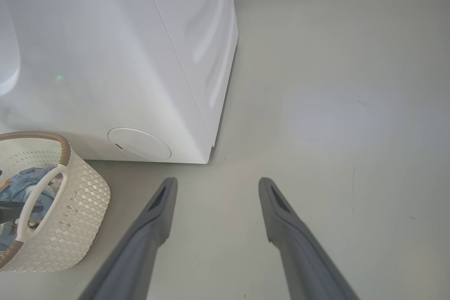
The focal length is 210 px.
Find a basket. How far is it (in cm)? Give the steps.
Position in the image: (46, 250)
Endpoints: (14, 271), (54, 134)
Size in the image = sqrt((54 - 14)^2 + (271 - 134)^2) = 143 px
True size: about 20.0 cm
Distance from the camera = focal length * true size / size in the image = 210 * 20.0 / 143 = 29.4 cm
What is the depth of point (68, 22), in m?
0.173
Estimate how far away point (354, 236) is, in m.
0.261
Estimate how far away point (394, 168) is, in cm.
29.5
